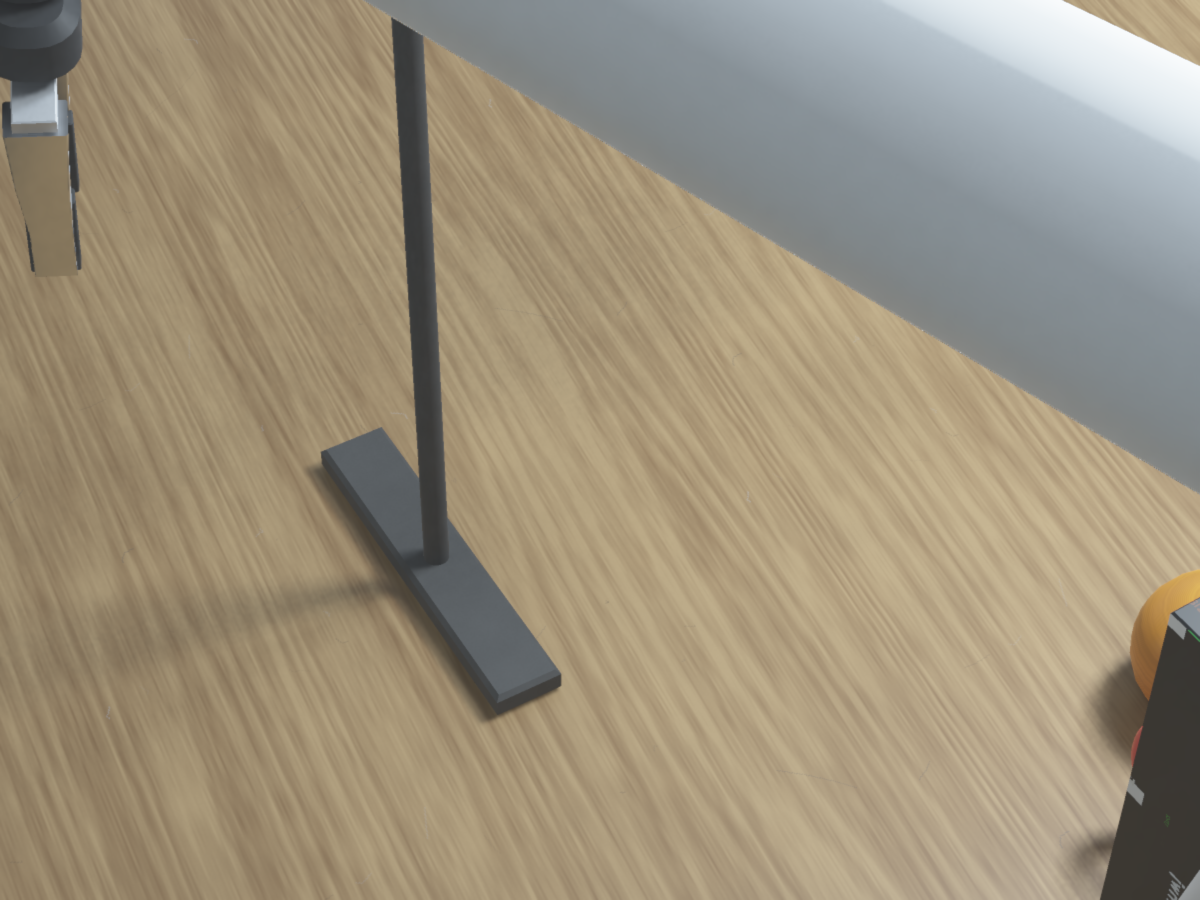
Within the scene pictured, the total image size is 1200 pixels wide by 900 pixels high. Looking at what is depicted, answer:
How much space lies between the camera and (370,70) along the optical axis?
1.408 meters

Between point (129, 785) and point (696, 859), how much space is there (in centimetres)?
22.7

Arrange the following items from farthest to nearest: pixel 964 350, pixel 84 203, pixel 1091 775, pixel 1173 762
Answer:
1. pixel 84 203
2. pixel 1091 775
3. pixel 1173 762
4. pixel 964 350

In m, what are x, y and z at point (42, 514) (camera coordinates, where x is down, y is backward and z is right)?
(0.028, -1.202, -0.241)

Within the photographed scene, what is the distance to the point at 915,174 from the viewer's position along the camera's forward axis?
545mm

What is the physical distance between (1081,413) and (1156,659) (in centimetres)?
58.0

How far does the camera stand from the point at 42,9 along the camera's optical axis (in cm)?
90.2

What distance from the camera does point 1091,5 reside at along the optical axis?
1.448 metres

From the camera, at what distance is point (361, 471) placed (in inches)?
47.40

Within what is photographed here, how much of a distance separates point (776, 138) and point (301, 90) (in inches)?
33.77

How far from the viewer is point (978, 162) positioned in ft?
1.757

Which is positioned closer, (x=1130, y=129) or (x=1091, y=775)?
(x=1130, y=129)

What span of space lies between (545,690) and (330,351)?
22.3 cm

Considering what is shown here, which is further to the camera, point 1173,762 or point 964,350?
point 1173,762

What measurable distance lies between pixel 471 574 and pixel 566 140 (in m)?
0.294

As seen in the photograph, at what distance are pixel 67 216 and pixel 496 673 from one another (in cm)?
27.4

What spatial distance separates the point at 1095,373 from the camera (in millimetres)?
524

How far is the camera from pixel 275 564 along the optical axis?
118.3 centimetres

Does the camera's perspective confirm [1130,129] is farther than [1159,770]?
No

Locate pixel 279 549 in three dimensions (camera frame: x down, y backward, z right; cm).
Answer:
(4.3, -118.9, -13.7)

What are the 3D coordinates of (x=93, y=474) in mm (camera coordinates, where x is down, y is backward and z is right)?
(11, -1218, -222)

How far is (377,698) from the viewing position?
1.135 metres

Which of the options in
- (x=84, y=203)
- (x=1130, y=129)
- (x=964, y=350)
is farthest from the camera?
(x=84, y=203)
